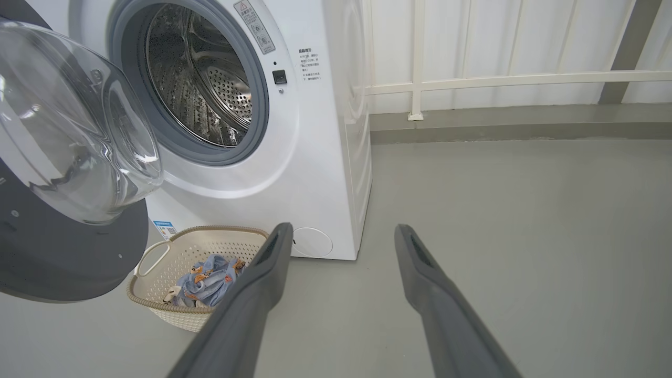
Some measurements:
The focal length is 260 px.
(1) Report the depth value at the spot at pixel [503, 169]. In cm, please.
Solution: 92.8 centimetres.
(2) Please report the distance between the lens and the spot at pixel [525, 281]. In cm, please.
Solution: The depth is 55.4 centimetres.
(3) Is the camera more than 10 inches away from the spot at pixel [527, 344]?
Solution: yes
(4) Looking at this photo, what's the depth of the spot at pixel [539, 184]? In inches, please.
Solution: Approximately 32.4 inches.
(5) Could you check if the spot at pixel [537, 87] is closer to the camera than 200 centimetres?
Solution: yes
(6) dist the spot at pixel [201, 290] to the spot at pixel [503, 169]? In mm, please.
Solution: ~1000 millimetres
